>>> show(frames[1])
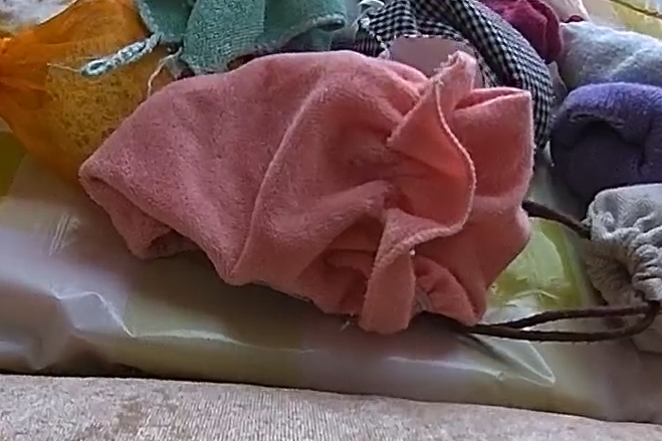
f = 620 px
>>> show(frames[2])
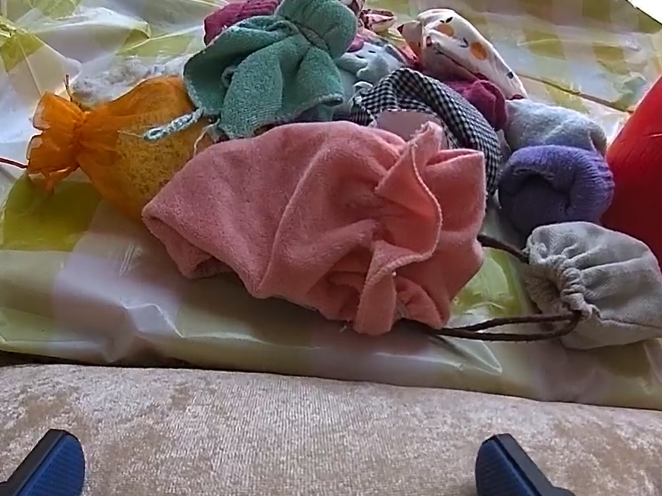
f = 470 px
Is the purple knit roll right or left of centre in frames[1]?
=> Right
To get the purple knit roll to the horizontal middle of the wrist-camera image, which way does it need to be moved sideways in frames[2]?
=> Left
